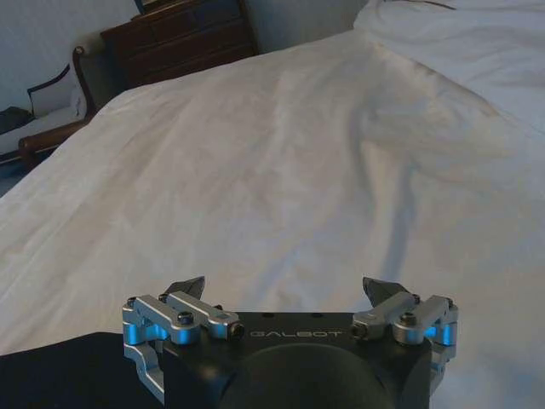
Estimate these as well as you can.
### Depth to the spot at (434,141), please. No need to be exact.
Roughly 19 inches

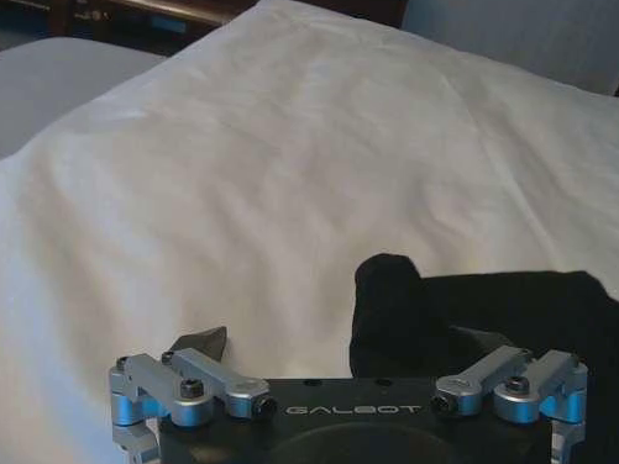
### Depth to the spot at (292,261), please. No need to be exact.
Roughly 11 inches

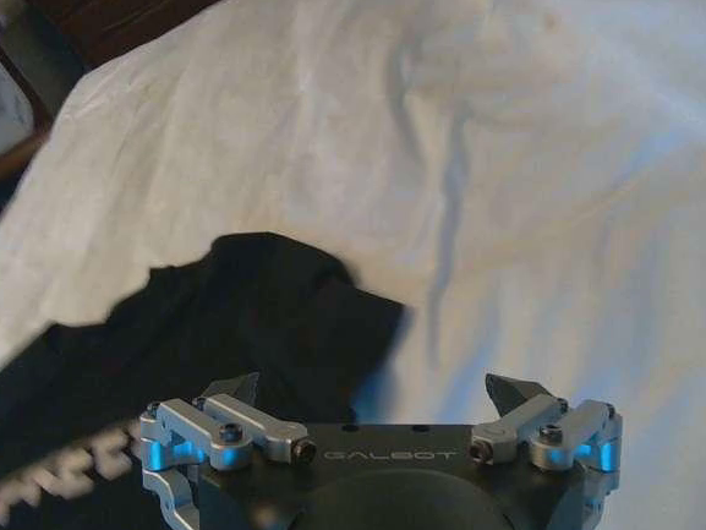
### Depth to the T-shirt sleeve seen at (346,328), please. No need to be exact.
Roughly 16 inches

